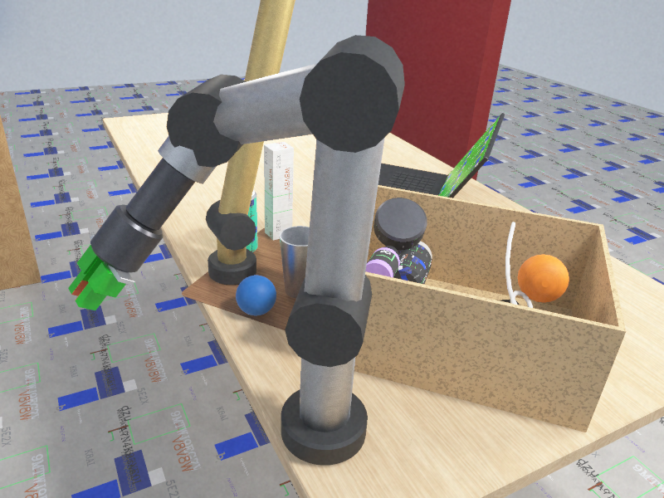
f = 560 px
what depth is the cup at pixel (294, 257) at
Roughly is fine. Roughly 0.93 metres
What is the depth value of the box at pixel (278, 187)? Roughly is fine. Roughly 1.10 metres
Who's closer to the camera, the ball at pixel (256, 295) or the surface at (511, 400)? The surface at (511, 400)
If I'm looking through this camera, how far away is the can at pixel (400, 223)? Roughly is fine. Roughly 0.90 metres
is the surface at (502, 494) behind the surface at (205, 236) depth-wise No
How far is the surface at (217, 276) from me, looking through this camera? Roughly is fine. Roughly 0.99 metres
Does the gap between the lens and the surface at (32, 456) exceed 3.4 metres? No
